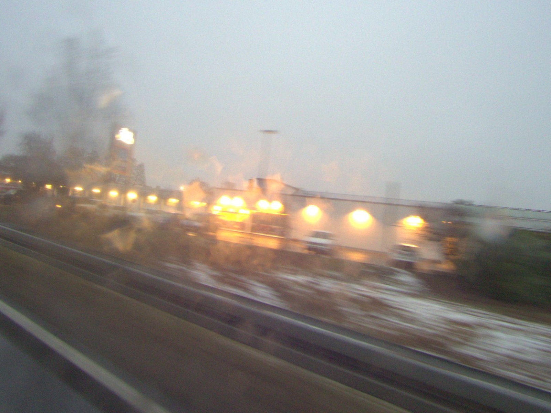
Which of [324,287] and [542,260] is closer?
[324,287]

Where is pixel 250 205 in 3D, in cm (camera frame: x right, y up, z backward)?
(-277, 5, -3853)

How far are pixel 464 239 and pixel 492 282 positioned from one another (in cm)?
242

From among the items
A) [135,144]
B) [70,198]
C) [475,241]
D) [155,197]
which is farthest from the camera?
[155,197]

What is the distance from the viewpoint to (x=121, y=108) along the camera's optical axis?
473 inches

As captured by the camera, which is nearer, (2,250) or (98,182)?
(2,250)

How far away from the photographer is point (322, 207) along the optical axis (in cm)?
3487

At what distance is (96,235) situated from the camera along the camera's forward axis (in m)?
13.0

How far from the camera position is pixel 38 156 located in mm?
10808

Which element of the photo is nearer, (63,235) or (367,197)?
(63,235)

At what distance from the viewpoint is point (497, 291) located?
16.7m

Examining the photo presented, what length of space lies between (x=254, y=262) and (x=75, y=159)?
9424 mm

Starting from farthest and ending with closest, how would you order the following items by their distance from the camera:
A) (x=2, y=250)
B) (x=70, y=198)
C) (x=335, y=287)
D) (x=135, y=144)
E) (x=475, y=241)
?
(x=135, y=144) → (x=475, y=241) → (x=335, y=287) → (x=70, y=198) → (x=2, y=250)

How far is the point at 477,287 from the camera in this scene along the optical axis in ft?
59.6

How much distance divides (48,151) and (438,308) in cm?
1526

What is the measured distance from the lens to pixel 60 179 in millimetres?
11476

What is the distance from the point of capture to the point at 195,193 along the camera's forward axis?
5752 centimetres

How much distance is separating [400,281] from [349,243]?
15.6m

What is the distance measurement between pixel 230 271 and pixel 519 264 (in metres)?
14.5

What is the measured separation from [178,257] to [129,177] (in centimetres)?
1618

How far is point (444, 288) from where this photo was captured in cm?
1868

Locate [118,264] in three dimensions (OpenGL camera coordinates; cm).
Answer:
(-510, -183, -1107)

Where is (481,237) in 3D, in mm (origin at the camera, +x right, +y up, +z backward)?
(10601, -1559, -17353)
